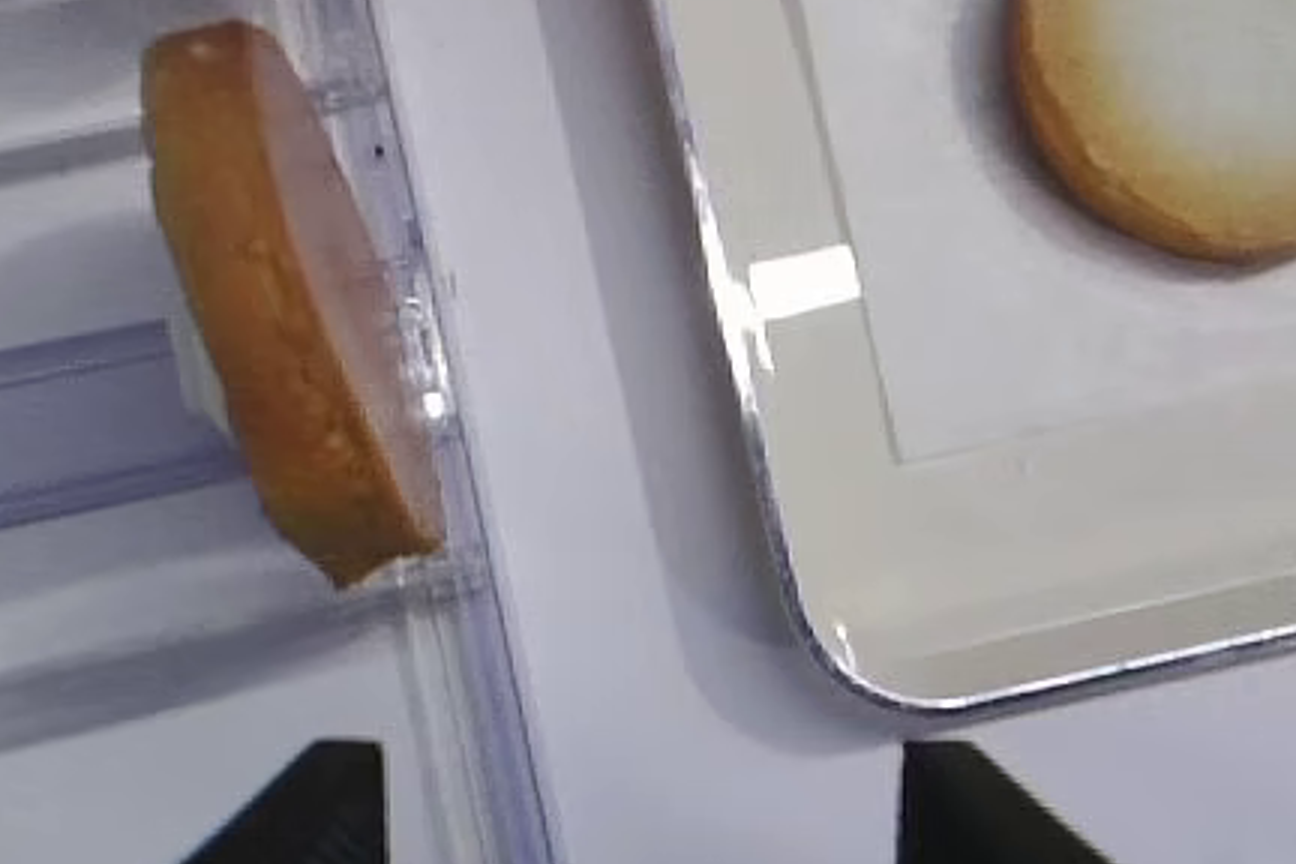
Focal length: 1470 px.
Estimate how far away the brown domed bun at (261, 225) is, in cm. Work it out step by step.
Physical size ≈ 8.7 cm
Edge pixels: (193, 32), (383, 566)
Size in pixels = √((383 - 193)² + (566 - 32)²) = 567 px
Distance = focal length · physical size / size in pixels = 1470 · 8.7 / 567 = 22.6 cm
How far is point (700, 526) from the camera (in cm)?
30.8
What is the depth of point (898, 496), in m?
0.308
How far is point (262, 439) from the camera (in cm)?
21.0
